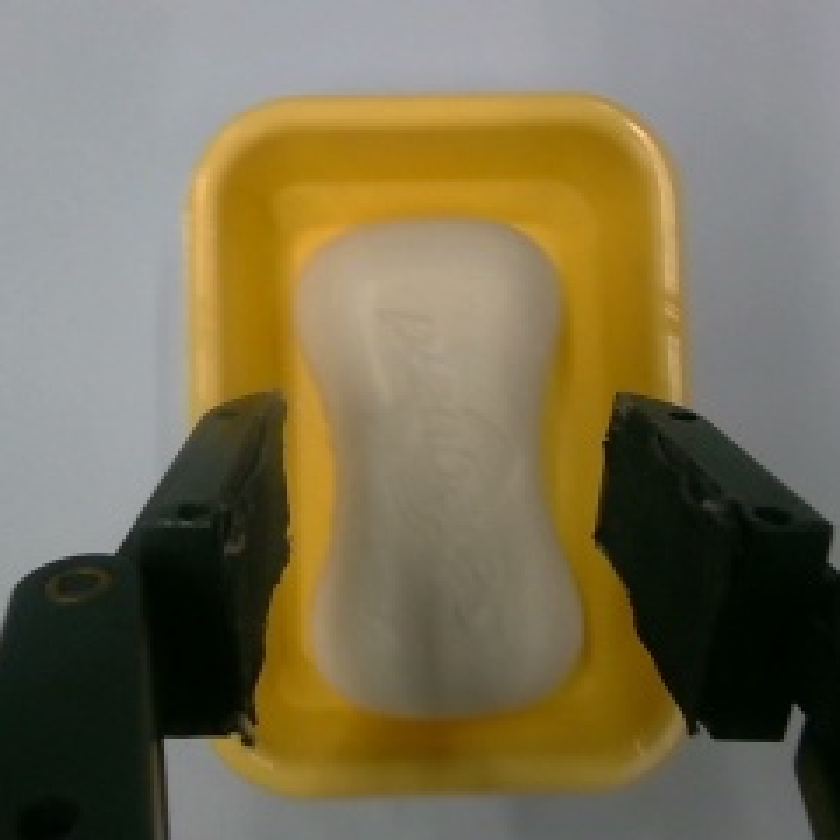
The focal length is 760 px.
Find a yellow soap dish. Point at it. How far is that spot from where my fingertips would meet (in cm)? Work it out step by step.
Where the fingertips would meet: at (429, 463), depth ~ 11.2 cm
Yellow soap dish: at (537, 162), depth ~ 15.0 cm
Ahead = object depth - fingertip depth = 15.0 - 11.2 = 3.8 cm
Right of the fingertips ~ 2.4 cm
Down from the fingertips ~ -5.7 cm
Distance = sqrt(ahead**2 + right**2 + down**2) = sqrt(3.8**2 + 2.4**2 + (-5.7)**2) = 7.3 cm
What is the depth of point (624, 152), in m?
0.141
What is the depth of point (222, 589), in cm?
7.3
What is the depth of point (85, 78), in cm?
17.7
